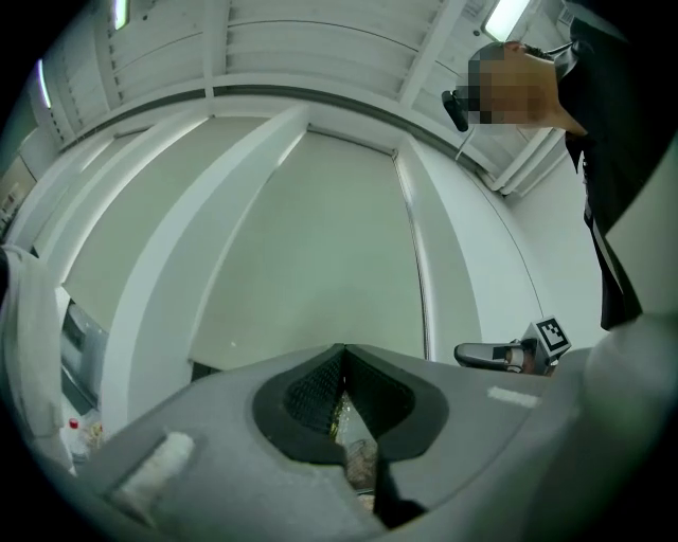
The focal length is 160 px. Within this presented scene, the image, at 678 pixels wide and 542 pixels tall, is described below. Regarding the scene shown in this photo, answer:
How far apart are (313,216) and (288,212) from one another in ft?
0.310

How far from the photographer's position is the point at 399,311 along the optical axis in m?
0.529

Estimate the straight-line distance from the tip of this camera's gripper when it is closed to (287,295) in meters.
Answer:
0.371

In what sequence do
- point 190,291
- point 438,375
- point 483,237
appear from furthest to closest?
point 483,237 > point 190,291 > point 438,375

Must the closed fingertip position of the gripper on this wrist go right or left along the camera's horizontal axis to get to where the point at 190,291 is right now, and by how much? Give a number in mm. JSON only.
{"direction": "left", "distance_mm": 345}

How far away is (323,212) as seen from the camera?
623mm

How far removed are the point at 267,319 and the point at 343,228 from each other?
423mm

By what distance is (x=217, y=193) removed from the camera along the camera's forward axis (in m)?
0.310

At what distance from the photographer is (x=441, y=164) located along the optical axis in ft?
2.935

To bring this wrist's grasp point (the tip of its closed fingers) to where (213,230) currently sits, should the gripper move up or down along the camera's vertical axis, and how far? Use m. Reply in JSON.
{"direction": "up", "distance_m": 0.155}

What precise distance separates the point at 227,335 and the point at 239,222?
1.162ft

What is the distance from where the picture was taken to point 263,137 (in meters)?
0.453

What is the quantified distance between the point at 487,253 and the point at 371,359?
0.791m

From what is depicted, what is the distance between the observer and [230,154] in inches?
14.44

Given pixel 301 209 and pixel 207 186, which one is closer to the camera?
pixel 207 186

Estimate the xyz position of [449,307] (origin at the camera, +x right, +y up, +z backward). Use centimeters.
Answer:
(38.6, -13.0, -48.6)

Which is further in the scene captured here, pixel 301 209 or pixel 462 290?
pixel 301 209

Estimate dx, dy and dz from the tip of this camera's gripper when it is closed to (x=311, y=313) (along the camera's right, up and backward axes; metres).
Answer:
(-0.084, -0.071, -0.334)

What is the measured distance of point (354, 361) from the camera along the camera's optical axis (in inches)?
3.67

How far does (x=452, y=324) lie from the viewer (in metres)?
0.454

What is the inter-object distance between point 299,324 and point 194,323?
280mm

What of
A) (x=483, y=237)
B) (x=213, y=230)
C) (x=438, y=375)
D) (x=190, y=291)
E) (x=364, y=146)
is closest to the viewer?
(x=438, y=375)

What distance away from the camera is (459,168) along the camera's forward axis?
103.3 centimetres

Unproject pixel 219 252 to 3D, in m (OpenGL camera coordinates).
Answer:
(-0.336, 0.050, -0.392)

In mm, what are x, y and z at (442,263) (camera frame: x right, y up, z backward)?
(404, 28, -561)

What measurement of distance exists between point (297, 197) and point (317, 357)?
657mm

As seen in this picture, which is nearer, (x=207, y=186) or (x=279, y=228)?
(x=207, y=186)
